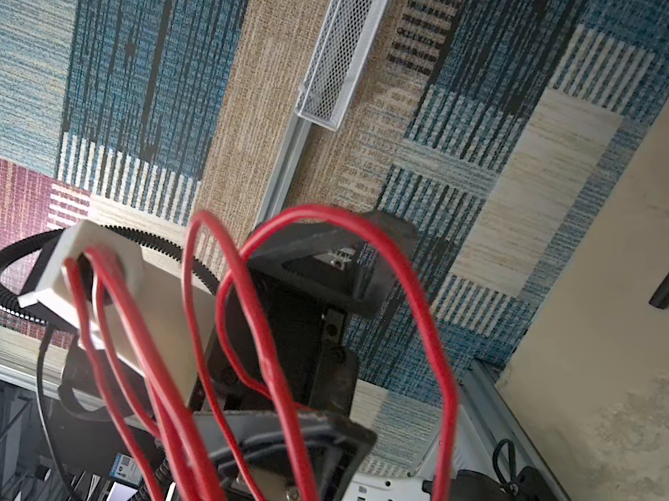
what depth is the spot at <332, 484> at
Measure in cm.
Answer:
About 16.3 centimetres from the camera.
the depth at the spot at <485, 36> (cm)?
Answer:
Close to 67.4 centimetres.
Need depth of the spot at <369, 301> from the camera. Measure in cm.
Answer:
Approximately 22.5 centimetres.
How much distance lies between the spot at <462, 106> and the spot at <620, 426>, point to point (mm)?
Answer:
Around 403 millimetres.
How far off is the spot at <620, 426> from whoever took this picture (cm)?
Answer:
Depth: 51.4 centimetres.
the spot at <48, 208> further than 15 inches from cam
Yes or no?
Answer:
yes
